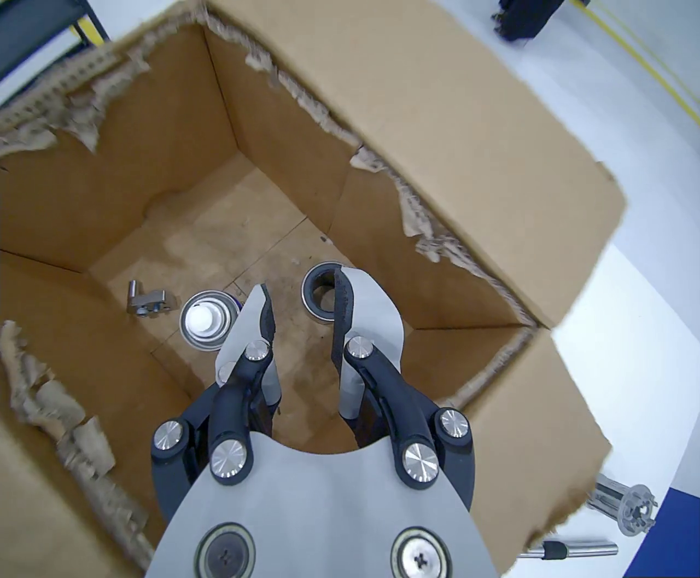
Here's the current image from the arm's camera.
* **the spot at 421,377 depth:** 7.4 inches
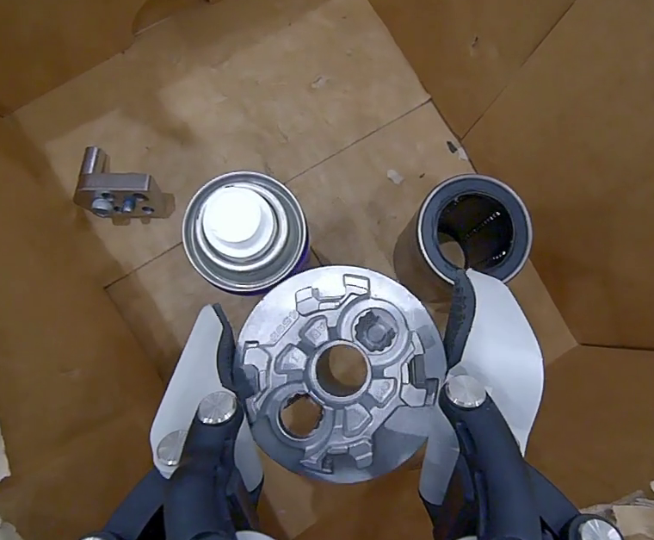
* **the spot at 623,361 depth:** 7.1 inches
